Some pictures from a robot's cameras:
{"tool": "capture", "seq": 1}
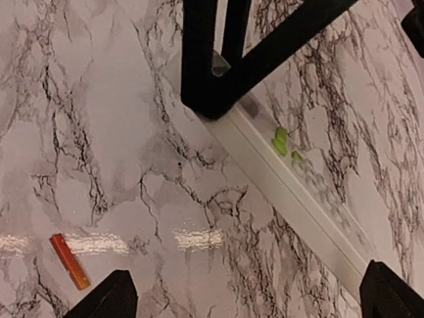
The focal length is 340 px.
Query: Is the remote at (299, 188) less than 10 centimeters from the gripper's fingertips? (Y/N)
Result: Y
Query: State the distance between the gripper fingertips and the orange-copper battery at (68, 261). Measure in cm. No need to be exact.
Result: 17 centimeters
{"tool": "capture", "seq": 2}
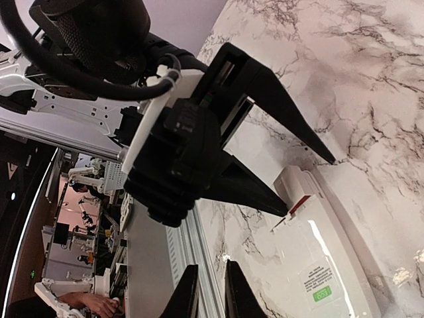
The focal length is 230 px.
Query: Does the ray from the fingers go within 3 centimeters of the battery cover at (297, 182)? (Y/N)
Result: N
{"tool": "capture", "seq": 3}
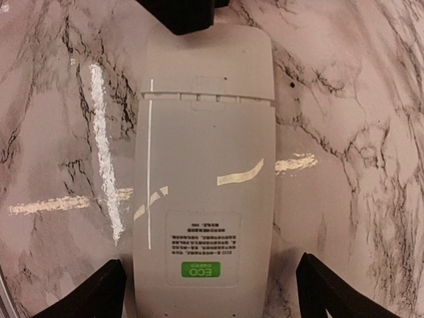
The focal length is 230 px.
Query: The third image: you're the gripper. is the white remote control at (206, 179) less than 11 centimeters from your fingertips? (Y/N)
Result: Y
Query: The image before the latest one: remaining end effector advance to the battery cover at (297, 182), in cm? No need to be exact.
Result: 8 centimeters
